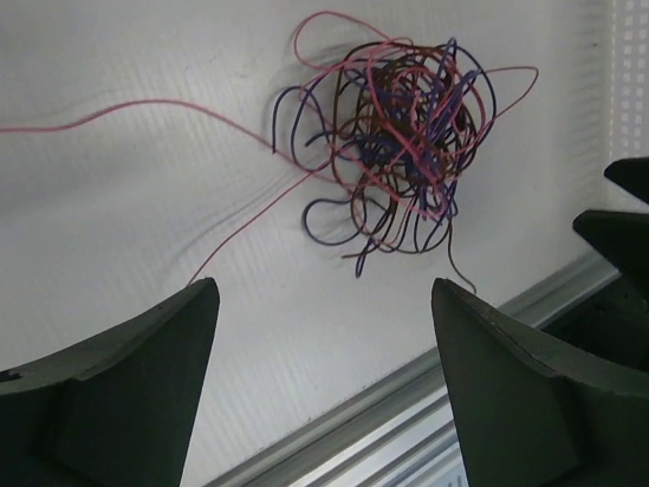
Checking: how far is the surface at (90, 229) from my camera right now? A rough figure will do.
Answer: Its depth is about 22 centimeters.
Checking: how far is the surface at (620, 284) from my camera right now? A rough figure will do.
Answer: Its depth is about 45 centimeters.
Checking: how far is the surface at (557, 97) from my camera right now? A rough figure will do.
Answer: Its depth is about 36 centimeters.
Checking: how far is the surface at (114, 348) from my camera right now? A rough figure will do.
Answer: Its depth is about 9 centimeters.
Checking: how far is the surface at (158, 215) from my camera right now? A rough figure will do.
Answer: Its depth is about 24 centimeters.
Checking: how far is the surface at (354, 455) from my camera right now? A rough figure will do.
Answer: Its depth is about 35 centimeters.
